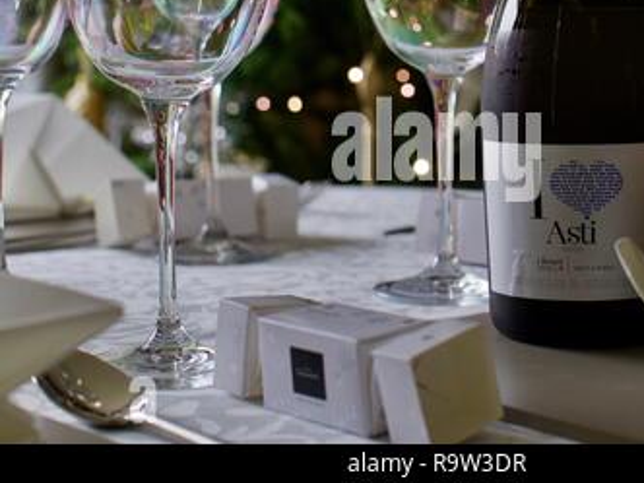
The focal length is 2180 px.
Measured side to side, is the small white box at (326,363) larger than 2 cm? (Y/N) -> Y
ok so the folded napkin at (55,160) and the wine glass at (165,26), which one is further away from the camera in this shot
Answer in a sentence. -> The folded napkin is further away.
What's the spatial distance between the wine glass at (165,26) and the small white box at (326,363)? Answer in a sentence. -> They're about 16.4 cm apart.
